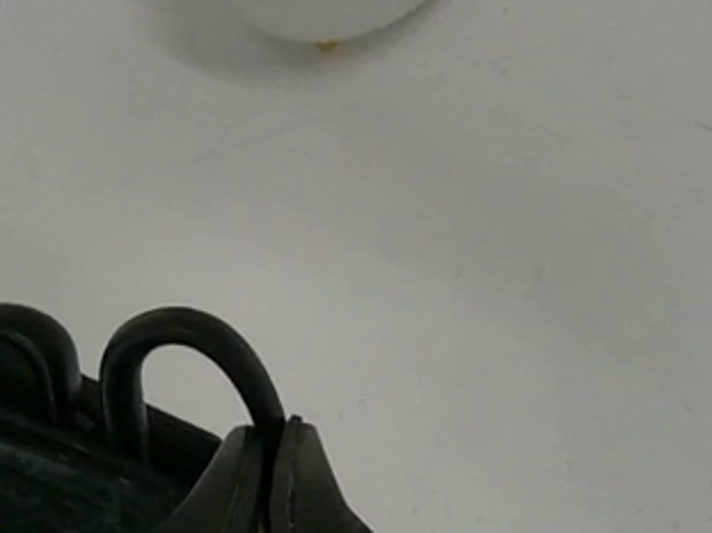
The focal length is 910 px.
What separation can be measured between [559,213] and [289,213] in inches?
4.89

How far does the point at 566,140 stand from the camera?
391 millimetres

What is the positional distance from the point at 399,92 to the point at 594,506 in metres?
0.20

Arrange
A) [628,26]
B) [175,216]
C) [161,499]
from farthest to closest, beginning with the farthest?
[175,216], [628,26], [161,499]

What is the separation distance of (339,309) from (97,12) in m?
0.23

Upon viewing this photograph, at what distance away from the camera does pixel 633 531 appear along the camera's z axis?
1.105 ft

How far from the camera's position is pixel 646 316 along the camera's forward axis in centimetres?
35.8

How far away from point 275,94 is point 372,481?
0.638ft

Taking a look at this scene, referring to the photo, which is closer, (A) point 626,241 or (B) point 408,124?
(A) point 626,241

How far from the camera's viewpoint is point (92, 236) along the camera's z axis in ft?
1.52

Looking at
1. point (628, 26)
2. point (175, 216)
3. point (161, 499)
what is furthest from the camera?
point (175, 216)

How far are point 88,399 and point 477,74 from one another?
304 mm

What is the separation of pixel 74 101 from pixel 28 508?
0.40 metres

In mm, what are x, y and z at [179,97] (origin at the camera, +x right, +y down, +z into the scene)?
(-91, -87, 470)

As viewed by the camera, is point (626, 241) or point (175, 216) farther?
point (175, 216)

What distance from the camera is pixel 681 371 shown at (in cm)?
34.8

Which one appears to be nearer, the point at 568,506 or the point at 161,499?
the point at 161,499

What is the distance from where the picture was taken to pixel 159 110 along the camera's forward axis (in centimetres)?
47.3

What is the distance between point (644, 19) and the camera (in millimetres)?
395

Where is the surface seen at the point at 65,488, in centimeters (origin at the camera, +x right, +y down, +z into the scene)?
(-4.5, 3.4, 13.4)

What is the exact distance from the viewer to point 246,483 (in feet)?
0.36

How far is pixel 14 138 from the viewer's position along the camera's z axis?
1.650 feet

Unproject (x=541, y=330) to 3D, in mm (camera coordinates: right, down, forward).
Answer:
(75, 27, 371)
